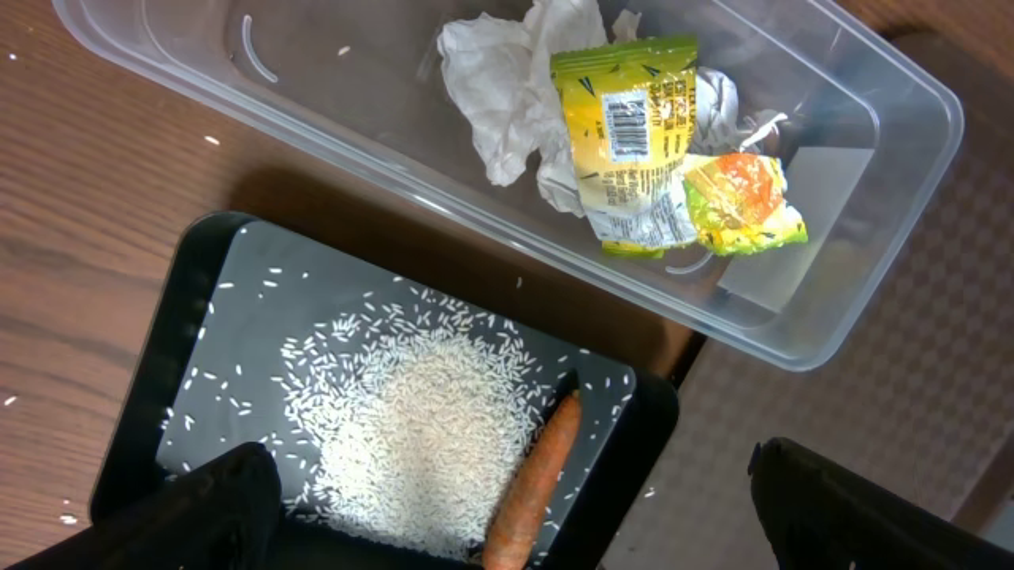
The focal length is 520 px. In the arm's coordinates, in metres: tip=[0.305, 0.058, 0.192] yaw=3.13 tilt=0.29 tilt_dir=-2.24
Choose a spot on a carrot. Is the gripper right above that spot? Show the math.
Carrot: at (515, 528)
Where the gripper would land: (443, 265)
Offset right in the image ≈ 0.040 m
Offset up in the image ≈ -0.160 m
Image right, in the arm's axes = (cos(yaw), sin(yaw)) = (cos(3.13), sin(3.13)) = (-1.000, 0.012)
Image up, in the arm's axes = (-sin(yaw), cos(yaw)) = (-0.012, -1.000)
Move = offset right × image right + offset up × image up = 0.040 × (-1.000, 0.012) + (-0.160) × (-0.012, -1.000) = (-0.038, 0.160) m
Target = tip + move = (0.305, 0.058) + (-0.038, 0.160) = (0.267, 0.218) m
Length of the move = √((-0.038)² + 0.160²) = 0.164 m
Lined up (within 0.02 m)? 0.164 ≥ 0.02, so no
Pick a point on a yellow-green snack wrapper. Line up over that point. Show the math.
Yellow-green snack wrapper: at (628, 81)
Where the gripper would land: (443, 265)
Offset right in the image ≈ 0.069 m
Offset up in the image ≈ 0.088 m
Image right, in the arm's axes = (cos(yaw), sin(yaw)) = (cos(3.13), sin(3.13)) = (-1.000, 0.012)
Image up, in the arm's axes = (-sin(yaw), cos(yaw)) = (-0.012, -1.000)
Move = offset right × image right + offset up × image up = 0.069 × (-1.000, 0.012) + 0.088 × (-0.012, -1.000) = (-0.070, -0.087) m
Target = tip + move = (0.305, 0.058) + (-0.070, -0.087) = (0.235, -0.029) m
Length of the move = √((-0.070)² + (-0.087)²) = 0.112 m
Lined up already (within 0.02 m)? 0.112 ≥ 0.02, so no
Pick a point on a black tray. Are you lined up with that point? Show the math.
Black tray: at (233, 244)
Where the gripper would land: (443, 265)
Offset right in the image ≈ -0.108 m
Offset up in the image ≈ 0.014 m
Image right, in the arm's axes = (cos(yaw), sin(yaw)) = (cos(3.13), sin(3.13)) = (-1.000, 0.012)
Image up, in the arm's axes = (-sin(yaw), cos(yaw)) = (-0.012, -1.000)
Move = offset right × image right + offset up × image up = -0.108 × (-1.000, 0.012) + 0.014 × (-0.012, -1.000) = (0.108, -0.015) m
Target = tip + move = (0.305, 0.058) + (0.108, -0.015) = (0.413, 0.043) m
Length of the move = √(0.108² + (-0.015)²) = 0.109 m
Lined up (within 0.02 m)? 0.109 ≥ 0.02, so no
